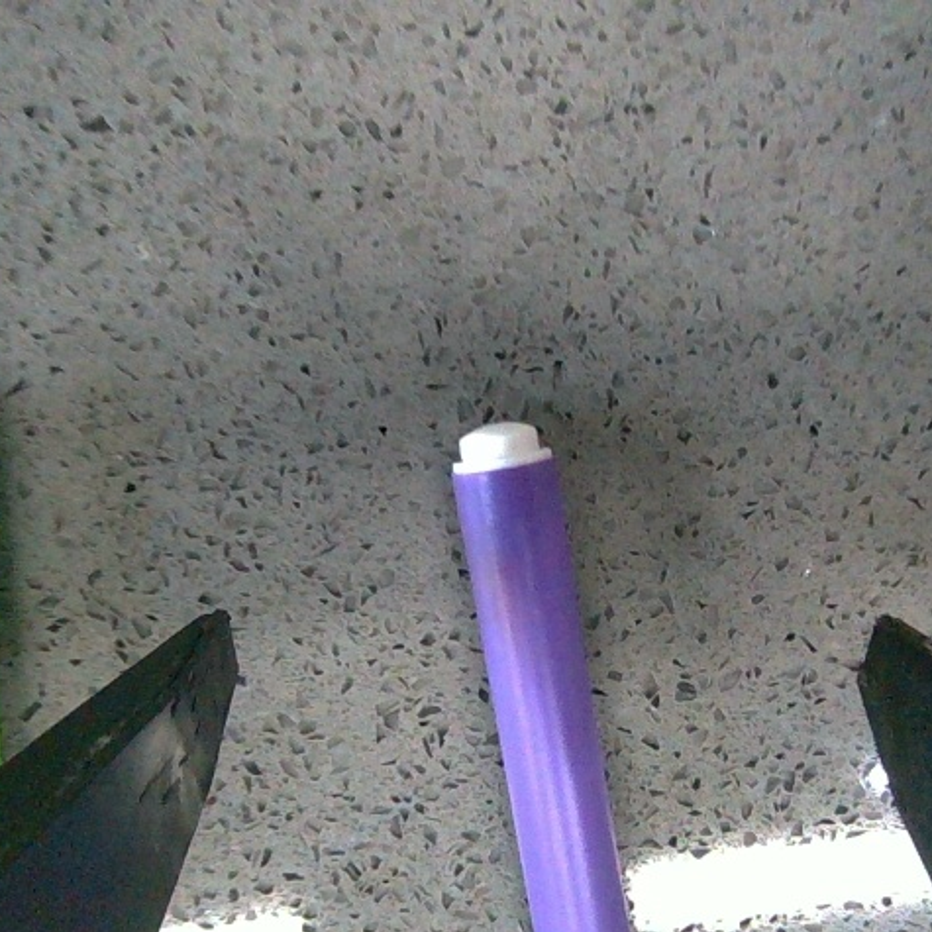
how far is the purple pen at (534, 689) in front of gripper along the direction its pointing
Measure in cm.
0.9 cm
